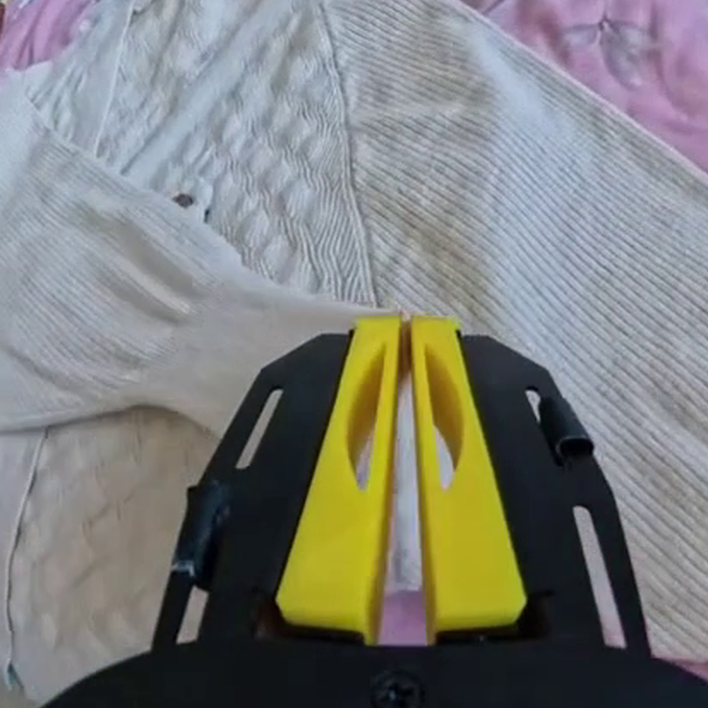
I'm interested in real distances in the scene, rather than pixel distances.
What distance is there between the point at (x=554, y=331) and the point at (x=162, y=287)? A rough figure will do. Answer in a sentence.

The direct distance between the point at (x=554, y=331) and the point at (x=162, y=287) works out to 23 centimetres.

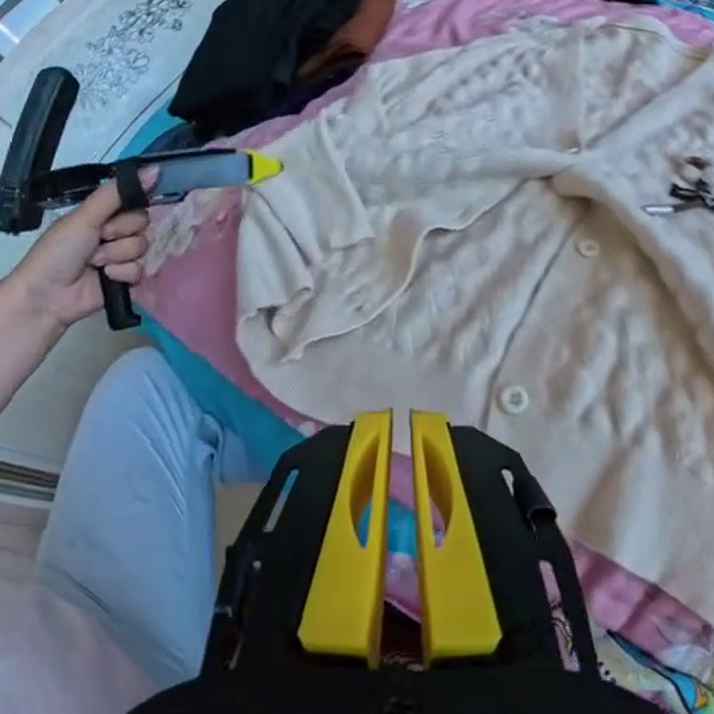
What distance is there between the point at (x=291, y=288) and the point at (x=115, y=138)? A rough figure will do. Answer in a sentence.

The direct distance between the point at (x=291, y=288) and the point at (x=115, y=138) works out to 99 centimetres.

